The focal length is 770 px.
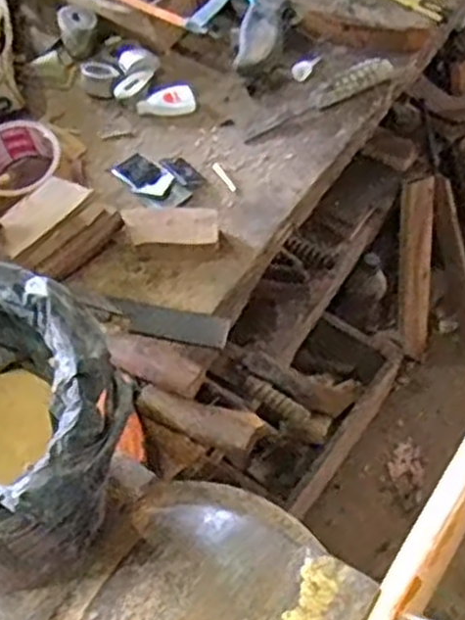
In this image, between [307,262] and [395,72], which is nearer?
[395,72]

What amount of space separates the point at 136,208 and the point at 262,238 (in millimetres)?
128

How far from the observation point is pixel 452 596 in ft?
4.407

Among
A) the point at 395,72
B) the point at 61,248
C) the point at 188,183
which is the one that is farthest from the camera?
the point at 395,72

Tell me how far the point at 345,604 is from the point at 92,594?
15.4 centimetres

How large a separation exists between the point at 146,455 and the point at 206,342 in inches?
4.99

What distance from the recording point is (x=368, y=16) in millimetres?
904

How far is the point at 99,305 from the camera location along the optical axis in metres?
0.723

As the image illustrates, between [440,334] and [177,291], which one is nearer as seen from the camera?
[177,291]

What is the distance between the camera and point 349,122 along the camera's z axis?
886 mm

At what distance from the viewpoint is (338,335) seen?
1342mm

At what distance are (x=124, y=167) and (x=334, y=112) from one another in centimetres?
24.2

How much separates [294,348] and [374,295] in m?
0.285

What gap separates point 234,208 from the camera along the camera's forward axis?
78.6 centimetres

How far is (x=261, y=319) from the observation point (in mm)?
1168

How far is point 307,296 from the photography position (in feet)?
3.912

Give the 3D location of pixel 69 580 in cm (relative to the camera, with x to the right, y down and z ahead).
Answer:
(-9.2, 15.3, 43.3)

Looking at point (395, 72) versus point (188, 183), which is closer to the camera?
point (188, 183)

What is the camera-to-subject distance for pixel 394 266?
1.432 m

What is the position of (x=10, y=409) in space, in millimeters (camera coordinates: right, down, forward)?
(-122, 55, 428)

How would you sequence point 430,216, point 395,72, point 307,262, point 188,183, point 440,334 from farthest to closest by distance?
1. point 440,334
2. point 430,216
3. point 307,262
4. point 395,72
5. point 188,183

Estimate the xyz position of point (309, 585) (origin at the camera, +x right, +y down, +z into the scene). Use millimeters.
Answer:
(38, 136, 375)

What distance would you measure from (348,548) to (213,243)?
0.844m
